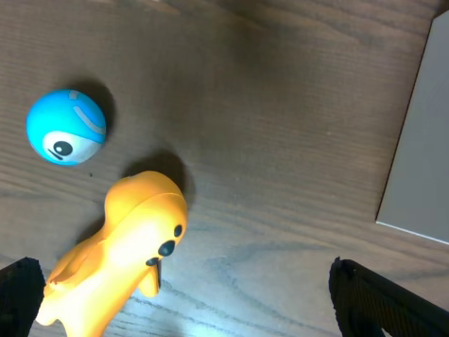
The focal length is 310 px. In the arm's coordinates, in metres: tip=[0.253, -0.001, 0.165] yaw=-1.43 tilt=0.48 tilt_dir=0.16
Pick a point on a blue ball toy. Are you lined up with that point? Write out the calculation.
Blue ball toy: at (65, 118)
Spot straight below the gripper: (183, 219)
Gap right in the picture ≈ -0.084 m
Gap up in the picture ≈ 0.070 m
Picture right, in the arm's axes = (cos(yaw), sin(yaw)) = (cos(-1.43), sin(-1.43)) = (0.140, -0.990)
Picture up, in the arm's axes = (-sin(yaw), cos(yaw)) = (0.990, 0.140)
Move = gap right · picture right + gap up · picture up = -0.084 · (0.140, -0.990) + 0.070 · (0.990, 0.140) = (0.058, 0.093) m
Target = tip + move = (0.253, -0.001) + (0.058, 0.093) = (0.311, 0.092) m
Distance to move = √(0.058² + 0.093²) = 0.110 m
Lined up (within 0.02 m)? 0.110 ≥ 0.02, so no
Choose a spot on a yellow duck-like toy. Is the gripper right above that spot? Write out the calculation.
Yellow duck-like toy: at (110, 265)
Spot straight below the gripper: (183, 219)
Gap right in the picture ≈ -0.049 m
Gap up in the picture ≈ -0.031 m
Picture right, in the arm's axes = (cos(yaw), sin(yaw)) = (cos(-1.43), sin(-1.43)) = (0.140, -0.990)
Picture up, in the arm's axes = (-sin(yaw), cos(yaw)) = (0.990, 0.140)
Move = gap right · picture right + gap up · picture up = -0.049 · (0.140, -0.990) + (-0.031) · (0.990, 0.140) = (-0.038, 0.044) m
Target = tip + move = (0.253, -0.001) + (-0.038, 0.044) = (0.215, 0.043) m
Distance to move = √((-0.038)² + 0.044²) = 0.058 m
Lined up (within 0.02 m)? 0.058 ≥ 0.02, so no
